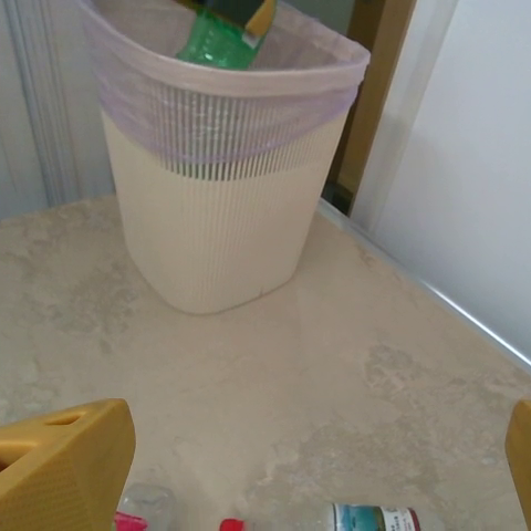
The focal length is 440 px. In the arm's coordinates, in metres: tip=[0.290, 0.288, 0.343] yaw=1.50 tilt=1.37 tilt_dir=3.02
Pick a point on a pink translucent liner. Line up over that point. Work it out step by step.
Pink translucent liner: pixel (220, 122)
Going straight down, the gripper lands: below the picture
Error right in the picture ≈ -0.070 m
Error up in the picture ≈ 0.298 m
Picture right, in the arm's axes = (cos(yaw), sin(yaw)) = (cos(1.50), sin(1.50)) = (0.071, 0.997)
Picture up, in the arm's axes = (-sin(yaw), cos(yaw)) = (-0.997, 0.071)
Move = error right × picture right + error up × picture up = -0.070 × (0.071, 0.997) + 0.298 × (-0.997, 0.071) = (-0.302, -0.049) m
Target = tip + move = (0.290, 0.288) + (-0.302, -0.049) = (-0.012, 0.239) m
Distance to move = √((-0.302)² + (-0.049)²) = 0.306 m
Lined up before moving (within 0.02 m)? 0.306 ≥ 0.02, so no
